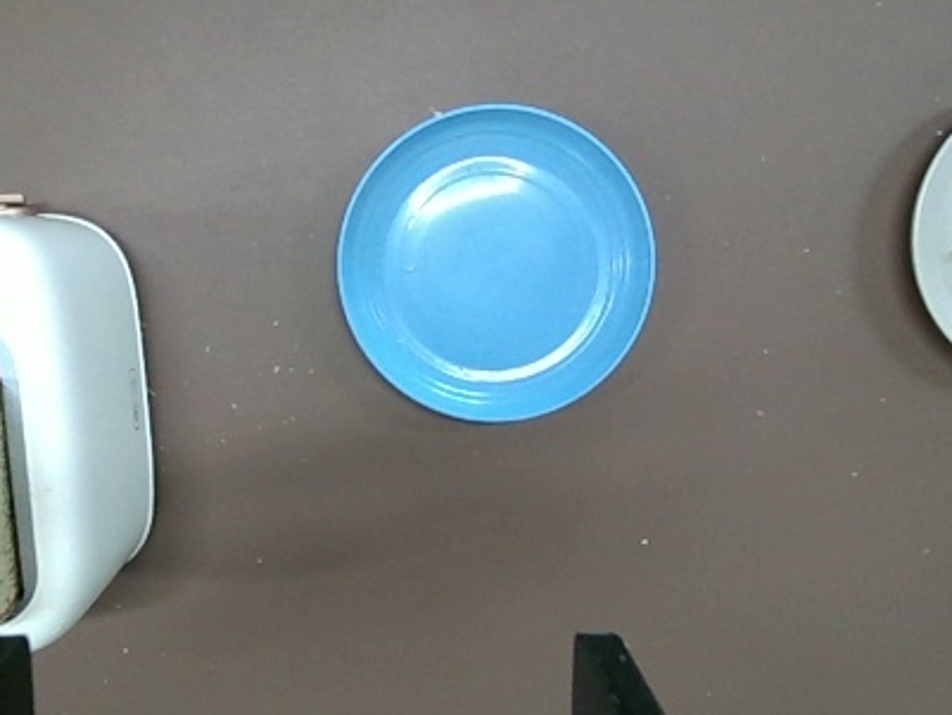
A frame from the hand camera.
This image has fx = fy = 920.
Operator: If the hand sits mid-frame, which side of it, right or left, has more room to spare because of the white toaster at pixel <72, 369>?
Robot: Right
Operator: Between the white toaster at pixel <72, 369> and the image centre, which has the smaller pixel x-coordinate, the object or the centre?
Robot: The object
